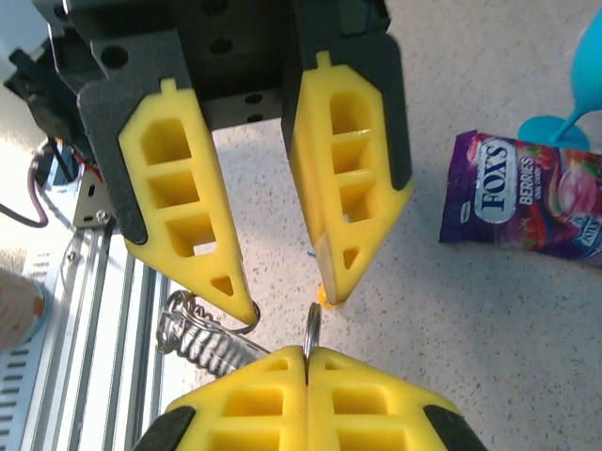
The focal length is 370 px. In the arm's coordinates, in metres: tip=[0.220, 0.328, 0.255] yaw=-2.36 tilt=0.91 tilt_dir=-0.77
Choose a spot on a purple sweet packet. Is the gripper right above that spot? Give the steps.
Purple sweet packet: pixel (519, 194)
Spot straight below the gripper: (314, 396)
Error right in the picture ≈ 0.199 m
Error up in the picture ≈ 0.171 m
Picture right, in the arm's axes = (cos(yaw), sin(yaw)) = (cos(-2.36), sin(-2.36)) = (-0.710, -0.704)
Picture up, in the arm's axes = (-sin(yaw), cos(yaw)) = (0.704, -0.710)
Move = error right · picture right + error up · picture up = 0.199 · (-0.710, -0.704) + 0.171 · (0.704, -0.710) = (-0.021, -0.262) m
Target = tip + move = (0.220, 0.328) + (-0.021, -0.262) = (0.199, 0.066) m
Length of the move = √((-0.021)² + (-0.262)²) = 0.263 m
Lined up (within 0.02 m)? 0.263 ≥ 0.02, so no
